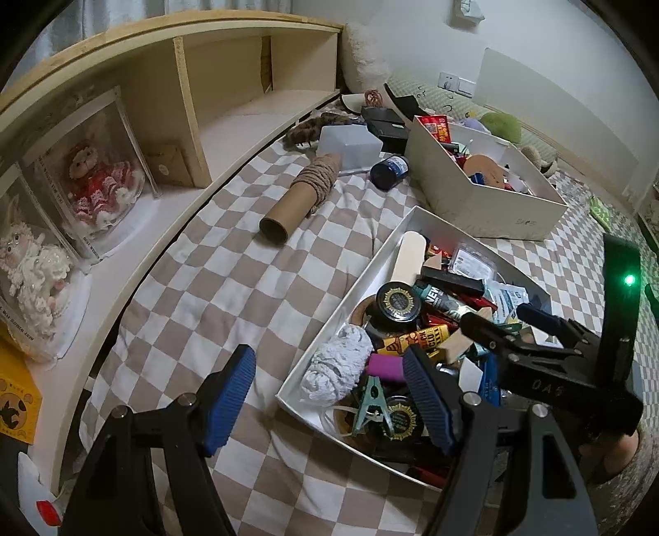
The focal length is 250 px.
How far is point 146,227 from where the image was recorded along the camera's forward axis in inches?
11.19

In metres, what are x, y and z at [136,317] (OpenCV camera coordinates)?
(-0.221, 0.037, 0.232)

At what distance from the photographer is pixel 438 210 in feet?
1.299

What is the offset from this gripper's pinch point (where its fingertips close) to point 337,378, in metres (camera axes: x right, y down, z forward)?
(0.008, 0.037, 0.057)

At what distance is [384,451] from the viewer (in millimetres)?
173

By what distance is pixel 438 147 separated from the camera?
13.95 inches

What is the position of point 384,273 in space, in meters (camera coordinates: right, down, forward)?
(0.069, -0.013, 0.304)

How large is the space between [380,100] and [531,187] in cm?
45.7

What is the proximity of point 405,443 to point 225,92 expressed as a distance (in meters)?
0.822

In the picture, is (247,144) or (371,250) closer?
(371,250)

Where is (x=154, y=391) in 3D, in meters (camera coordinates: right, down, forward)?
(-0.170, 0.104, 0.192)

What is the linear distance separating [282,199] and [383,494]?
1.123 ft

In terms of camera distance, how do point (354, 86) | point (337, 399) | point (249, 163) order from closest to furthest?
point (337, 399) < point (249, 163) < point (354, 86)

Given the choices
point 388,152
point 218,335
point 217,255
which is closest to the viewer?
point 218,335

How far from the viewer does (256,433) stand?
187mm

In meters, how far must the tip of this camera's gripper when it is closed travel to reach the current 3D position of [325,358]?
0.069

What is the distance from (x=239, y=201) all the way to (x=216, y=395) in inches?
13.23

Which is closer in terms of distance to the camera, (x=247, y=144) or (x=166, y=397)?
(x=166, y=397)

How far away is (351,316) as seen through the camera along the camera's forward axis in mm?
265

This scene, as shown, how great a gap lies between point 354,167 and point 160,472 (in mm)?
511

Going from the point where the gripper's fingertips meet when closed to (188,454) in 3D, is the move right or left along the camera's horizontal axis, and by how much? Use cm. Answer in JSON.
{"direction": "left", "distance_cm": 3.8}

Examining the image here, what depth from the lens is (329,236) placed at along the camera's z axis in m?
0.332

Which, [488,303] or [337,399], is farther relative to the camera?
[488,303]

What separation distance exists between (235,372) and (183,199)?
32.8 cm

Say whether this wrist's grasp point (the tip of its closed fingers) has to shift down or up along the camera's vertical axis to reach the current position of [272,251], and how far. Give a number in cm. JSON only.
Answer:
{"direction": "up", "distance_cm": 7.5}

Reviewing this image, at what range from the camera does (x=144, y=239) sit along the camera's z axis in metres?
0.272

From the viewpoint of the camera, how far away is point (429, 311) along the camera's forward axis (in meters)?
0.249
